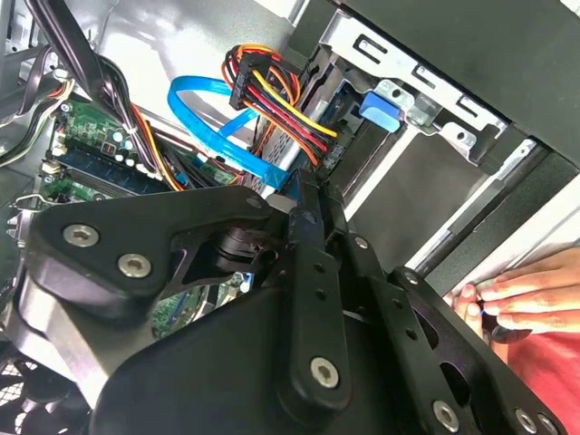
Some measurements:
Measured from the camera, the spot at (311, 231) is 114 millimetres away.
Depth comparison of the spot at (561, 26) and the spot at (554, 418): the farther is the spot at (561, 26).
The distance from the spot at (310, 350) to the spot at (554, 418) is 65 millimetres.
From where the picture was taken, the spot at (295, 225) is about 113 millimetres away.
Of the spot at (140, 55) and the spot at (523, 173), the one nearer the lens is the spot at (523, 173).
